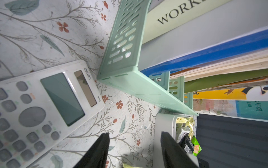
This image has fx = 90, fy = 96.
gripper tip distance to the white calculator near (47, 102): 4 in
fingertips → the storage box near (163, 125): 8 in
